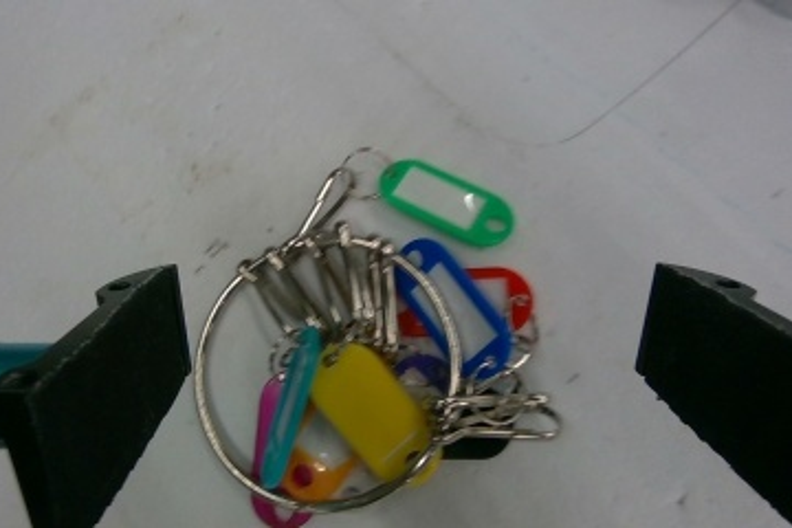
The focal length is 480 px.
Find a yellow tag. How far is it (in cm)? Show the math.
Location: (361, 401)
Opposite edges: (324, 355), (413, 458)
Size in pixels = sqrt((413 - 324)^2 + (458 - 355)^2) = 136 px
Real size: about 4.0 cm
Distance from the camera = focal length * real size / size in pixels = 480 * 4.0 / 136 = 14.1 cm
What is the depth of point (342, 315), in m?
0.160
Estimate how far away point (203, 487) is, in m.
0.156
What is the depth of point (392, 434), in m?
0.140
